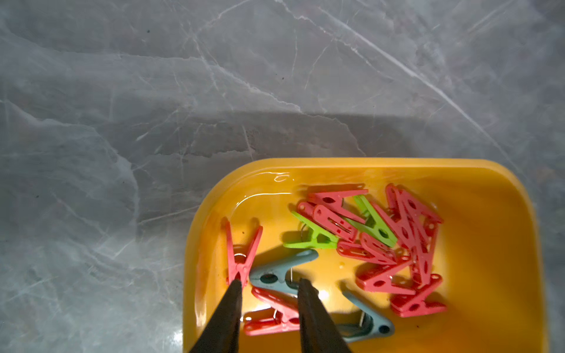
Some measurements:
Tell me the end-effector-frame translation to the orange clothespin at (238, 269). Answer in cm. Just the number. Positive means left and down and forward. (2.7, 4.1, 4.6)
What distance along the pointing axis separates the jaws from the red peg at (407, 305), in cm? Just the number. 4.8
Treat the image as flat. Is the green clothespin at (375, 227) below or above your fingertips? above
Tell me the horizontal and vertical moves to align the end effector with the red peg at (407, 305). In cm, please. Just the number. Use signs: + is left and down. (-12.2, 9.0)
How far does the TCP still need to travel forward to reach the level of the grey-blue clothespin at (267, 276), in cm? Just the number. 4.8
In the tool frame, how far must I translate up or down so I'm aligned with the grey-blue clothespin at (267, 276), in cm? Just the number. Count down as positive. 5.3
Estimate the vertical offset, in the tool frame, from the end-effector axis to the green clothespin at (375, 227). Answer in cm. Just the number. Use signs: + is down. 3.0
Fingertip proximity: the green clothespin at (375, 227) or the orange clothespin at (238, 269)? orange clothespin
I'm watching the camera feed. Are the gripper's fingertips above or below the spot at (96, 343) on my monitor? above
